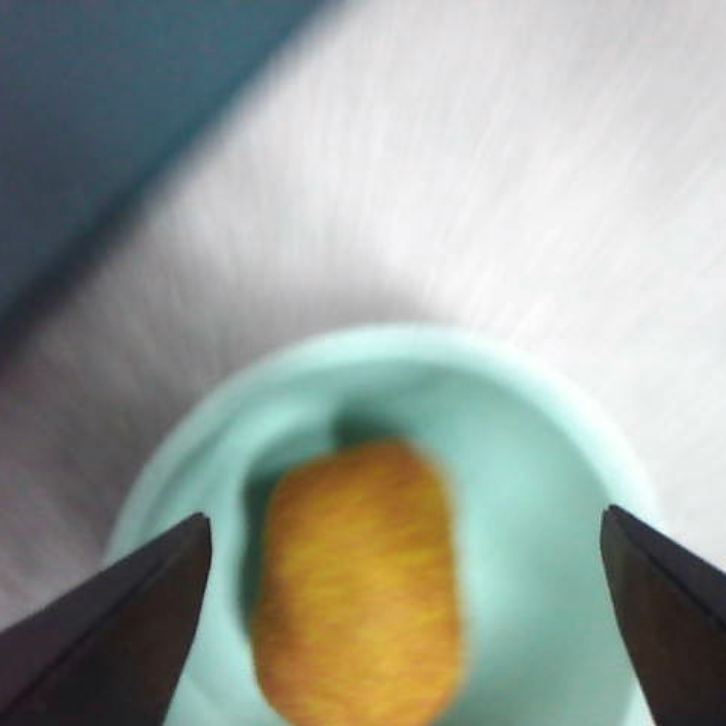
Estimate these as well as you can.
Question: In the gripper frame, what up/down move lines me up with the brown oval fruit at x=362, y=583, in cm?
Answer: down: 2.8 cm

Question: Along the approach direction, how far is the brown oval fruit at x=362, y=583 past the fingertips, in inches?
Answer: 0.8 in

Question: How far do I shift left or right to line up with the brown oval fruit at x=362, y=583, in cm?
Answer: left: 1.1 cm

